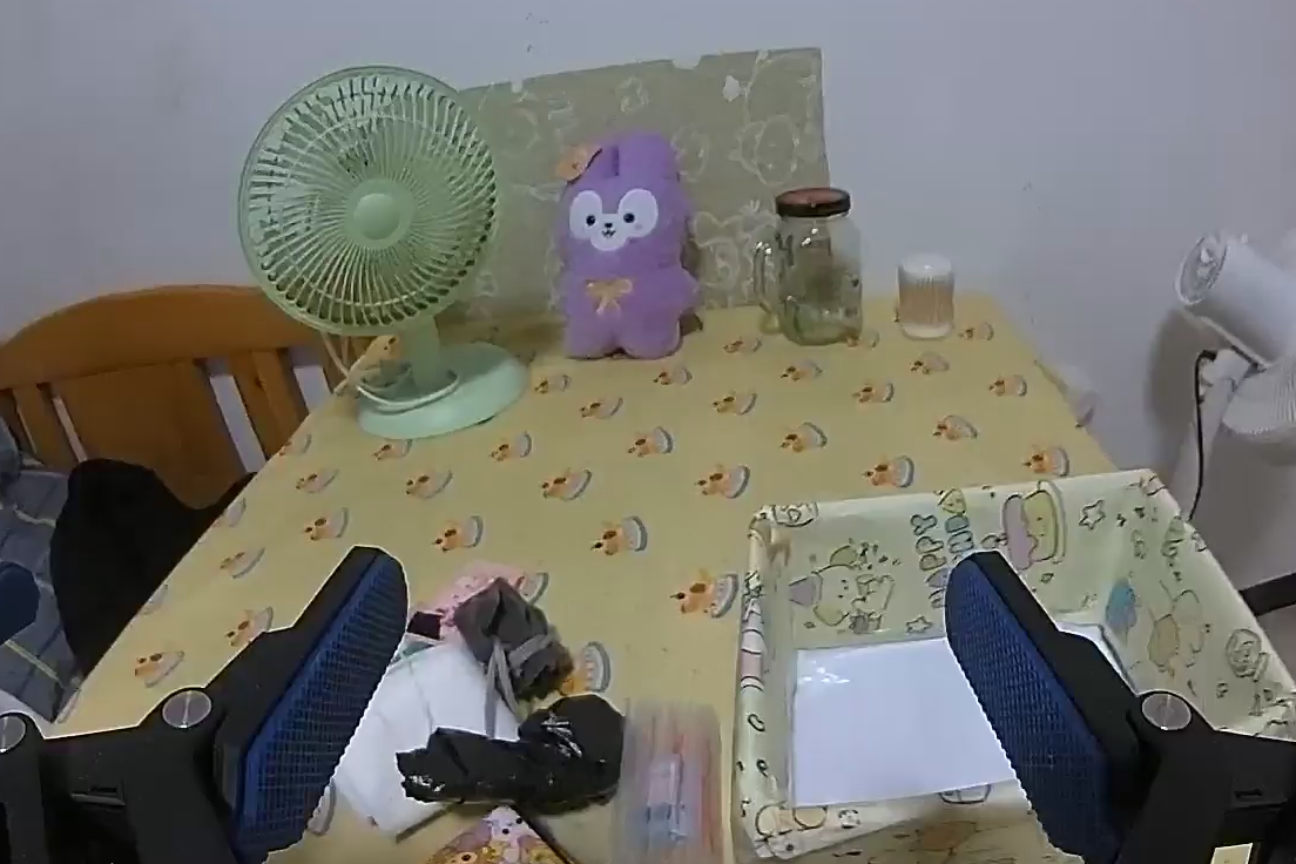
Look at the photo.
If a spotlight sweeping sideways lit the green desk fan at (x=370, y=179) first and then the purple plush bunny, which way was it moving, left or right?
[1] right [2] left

1

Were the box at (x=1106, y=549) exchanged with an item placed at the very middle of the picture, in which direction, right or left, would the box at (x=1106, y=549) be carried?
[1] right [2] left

2

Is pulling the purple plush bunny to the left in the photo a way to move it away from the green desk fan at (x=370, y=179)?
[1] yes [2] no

2

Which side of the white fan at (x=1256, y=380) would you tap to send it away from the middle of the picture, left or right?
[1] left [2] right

1

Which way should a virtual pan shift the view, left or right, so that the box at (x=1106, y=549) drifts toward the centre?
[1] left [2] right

2

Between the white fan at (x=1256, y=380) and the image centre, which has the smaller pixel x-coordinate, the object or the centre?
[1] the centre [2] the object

1

